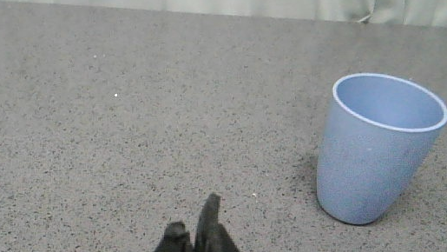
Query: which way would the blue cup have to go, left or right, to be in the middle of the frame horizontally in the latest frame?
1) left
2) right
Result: 1) left
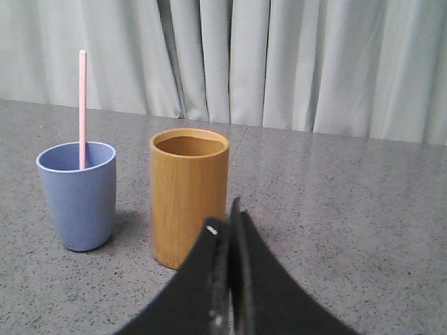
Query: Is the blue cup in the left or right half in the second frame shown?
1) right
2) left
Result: 2) left
